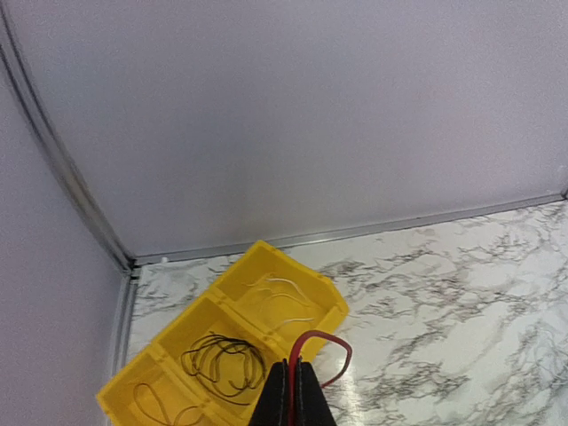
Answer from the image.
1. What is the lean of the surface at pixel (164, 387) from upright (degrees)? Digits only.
87
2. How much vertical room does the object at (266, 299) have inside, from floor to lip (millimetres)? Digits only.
75
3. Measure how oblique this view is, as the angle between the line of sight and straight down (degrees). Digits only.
46
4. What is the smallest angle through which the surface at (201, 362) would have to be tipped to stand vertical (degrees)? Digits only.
87
